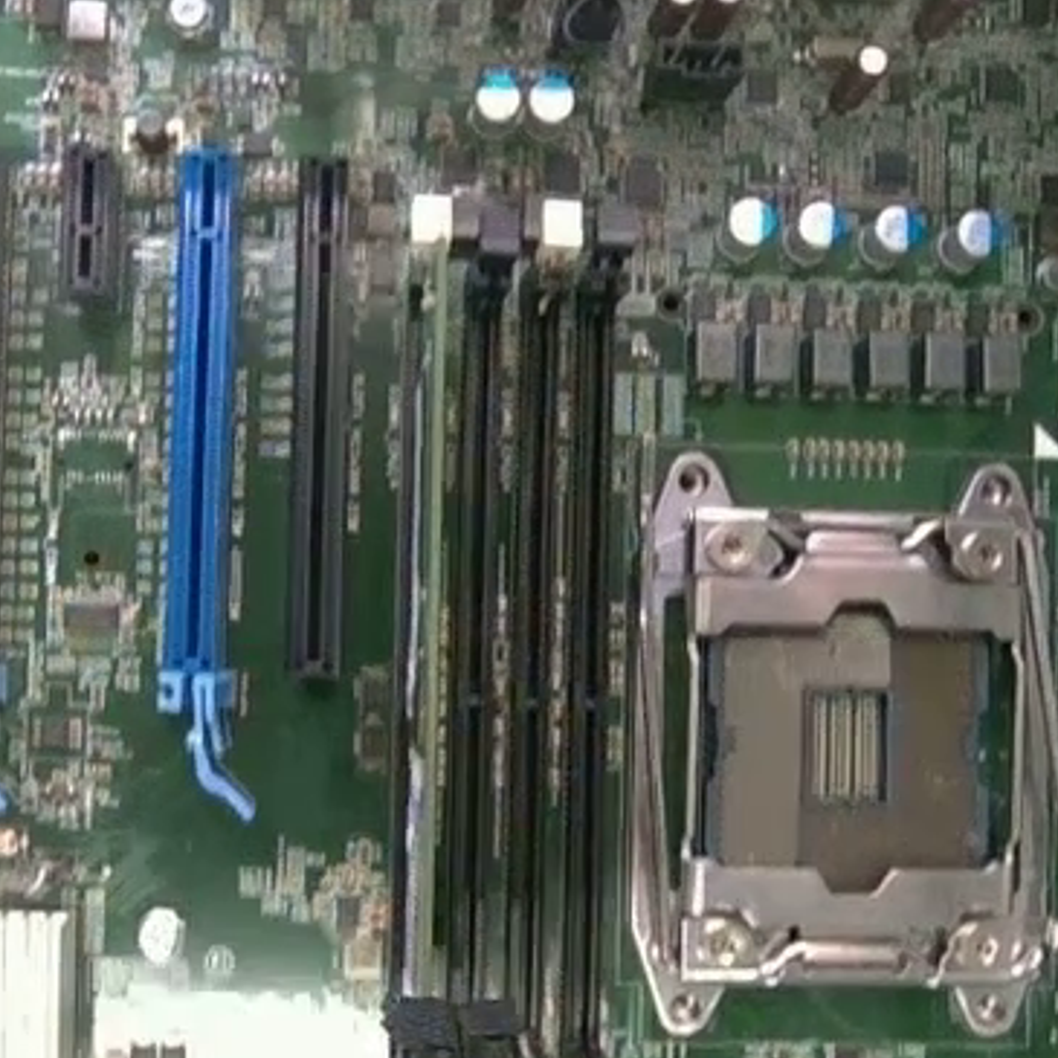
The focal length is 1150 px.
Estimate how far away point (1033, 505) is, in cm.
20.9
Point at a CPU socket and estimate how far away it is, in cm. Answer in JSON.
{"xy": [847, 726], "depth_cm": 20.3}
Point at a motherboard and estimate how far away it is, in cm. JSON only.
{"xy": [578, 465], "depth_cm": 20.4}
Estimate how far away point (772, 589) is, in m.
0.198
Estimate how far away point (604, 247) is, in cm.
18.8
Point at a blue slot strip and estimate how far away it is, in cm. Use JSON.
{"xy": [198, 566], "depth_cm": 19.6}
